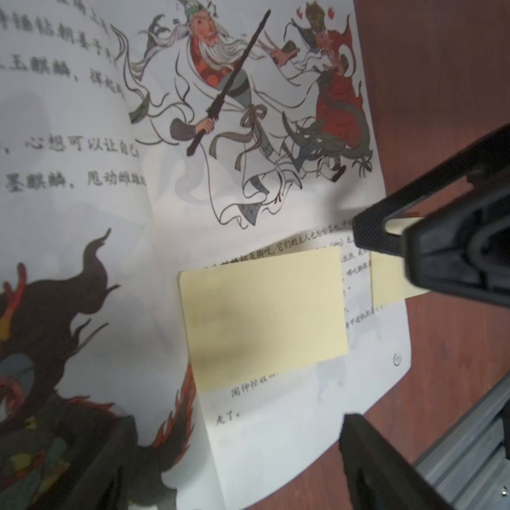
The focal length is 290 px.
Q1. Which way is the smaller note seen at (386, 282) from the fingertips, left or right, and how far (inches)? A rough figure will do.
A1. Right 4 inches

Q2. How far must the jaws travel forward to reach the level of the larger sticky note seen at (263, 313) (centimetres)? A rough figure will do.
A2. 5 centimetres

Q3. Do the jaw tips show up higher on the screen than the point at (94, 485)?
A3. Yes

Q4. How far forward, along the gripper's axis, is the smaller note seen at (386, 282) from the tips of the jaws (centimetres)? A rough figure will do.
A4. 10 centimetres

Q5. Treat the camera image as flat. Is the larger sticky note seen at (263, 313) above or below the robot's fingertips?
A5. Above

